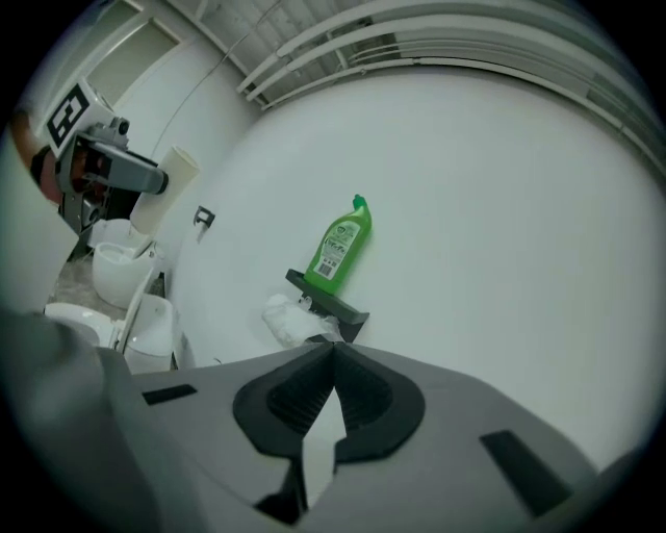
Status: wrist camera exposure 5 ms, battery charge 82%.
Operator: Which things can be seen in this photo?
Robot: The photo shows a green bottle on a dark wall-mounted holder, a crumpled white item, a white toilet, a second gripper-like device with a black-and-white marker, white walls, and the gripper in the foreground.
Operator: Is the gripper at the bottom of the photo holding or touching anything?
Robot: The gripper does not appear to be holding any object.
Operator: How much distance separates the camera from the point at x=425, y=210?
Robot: 314 millimeters.
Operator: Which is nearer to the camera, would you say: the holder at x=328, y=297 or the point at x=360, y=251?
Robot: The holder at x=328, y=297.
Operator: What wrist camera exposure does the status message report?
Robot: 5 ms
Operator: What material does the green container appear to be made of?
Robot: The green container appears to be made of plastic.
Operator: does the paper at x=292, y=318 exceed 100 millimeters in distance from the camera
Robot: Yes.
